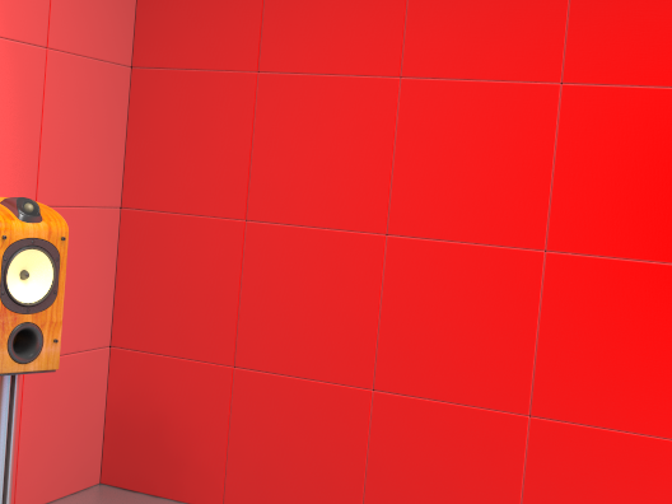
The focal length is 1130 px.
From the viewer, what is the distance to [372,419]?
12.0ft

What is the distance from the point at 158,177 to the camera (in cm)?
392

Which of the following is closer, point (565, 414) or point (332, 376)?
point (565, 414)

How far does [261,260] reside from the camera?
3.77 m

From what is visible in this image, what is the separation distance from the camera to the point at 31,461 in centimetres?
363

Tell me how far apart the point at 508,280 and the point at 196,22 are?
1.38 meters

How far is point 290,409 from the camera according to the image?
3.75 meters

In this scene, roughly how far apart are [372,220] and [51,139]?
41.7 inches

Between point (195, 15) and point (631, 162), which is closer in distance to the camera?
point (631, 162)

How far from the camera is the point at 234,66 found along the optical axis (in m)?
3.79

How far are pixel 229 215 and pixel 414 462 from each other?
1016 millimetres

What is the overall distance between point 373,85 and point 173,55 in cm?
75

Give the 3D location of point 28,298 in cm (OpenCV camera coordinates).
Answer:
(-73, 11, 264)

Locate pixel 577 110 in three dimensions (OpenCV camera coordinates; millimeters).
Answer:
(707, -419, 3384)

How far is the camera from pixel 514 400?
3.48m

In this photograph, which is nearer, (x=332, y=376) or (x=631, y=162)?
(x=631, y=162)

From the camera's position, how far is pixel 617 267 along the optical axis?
3355 mm

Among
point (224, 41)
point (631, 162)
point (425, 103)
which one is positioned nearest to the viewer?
point (631, 162)

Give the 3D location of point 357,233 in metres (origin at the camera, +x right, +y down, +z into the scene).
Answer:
(0.07, -0.06, 3.65)

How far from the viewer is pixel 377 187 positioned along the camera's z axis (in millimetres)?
3619

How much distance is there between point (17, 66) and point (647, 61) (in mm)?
1855

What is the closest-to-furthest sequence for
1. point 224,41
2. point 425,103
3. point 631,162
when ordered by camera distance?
point 631,162 → point 425,103 → point 224,41

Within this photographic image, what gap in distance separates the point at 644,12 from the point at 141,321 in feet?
6.35
